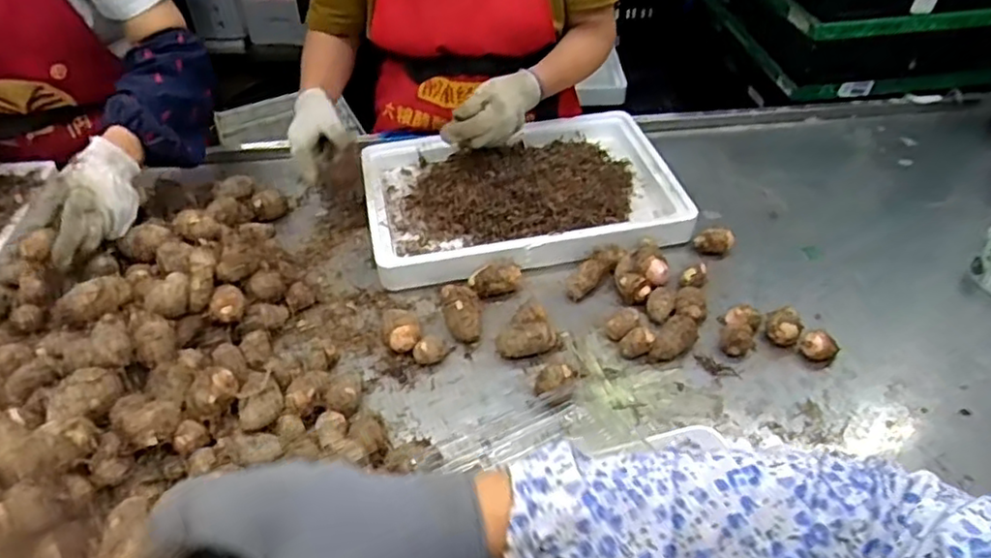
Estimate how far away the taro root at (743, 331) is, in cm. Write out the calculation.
Edge pixels: (741, 304), (741, 357)
True size ≈ 6.0 cm
Size in the image = 357 − 304 = 53 px
Focal length ≈ 680 px
Depth = focal length × true size ÷ size in the image = 680 × 6.0 ÷ 53 = 77.0 cm
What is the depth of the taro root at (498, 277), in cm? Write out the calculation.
Edge pixels: (469, 287), (522, 271)
True size ≈ 6.9 cm
Size in the image = √((522 − 469)² + (287 − 271)²) = 55 px
Depth = focal length × true size ÷ size in the image = 680 × 6.9 ÷ 55 = 85.3 cm
